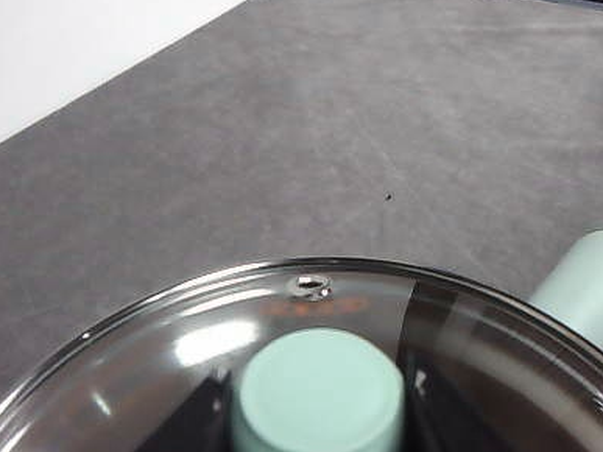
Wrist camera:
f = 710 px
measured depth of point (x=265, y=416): 11 cm
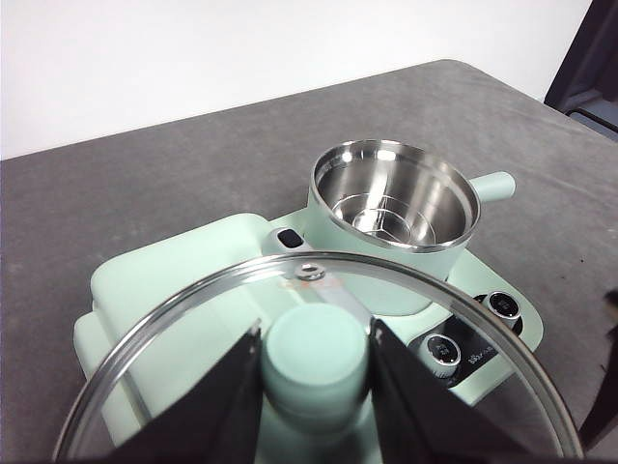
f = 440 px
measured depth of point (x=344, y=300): 30 cm
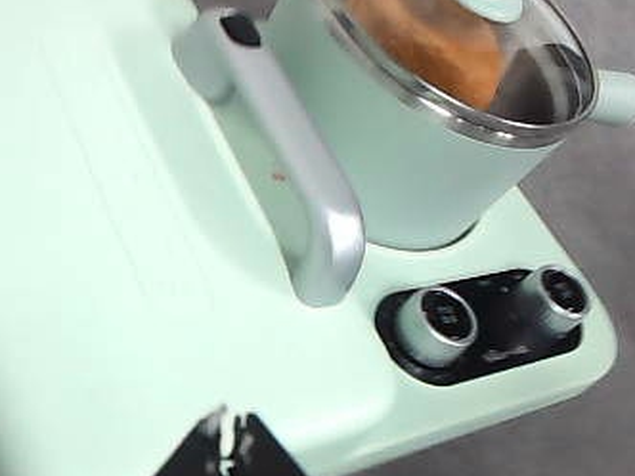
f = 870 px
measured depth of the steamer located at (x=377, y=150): 39 cm
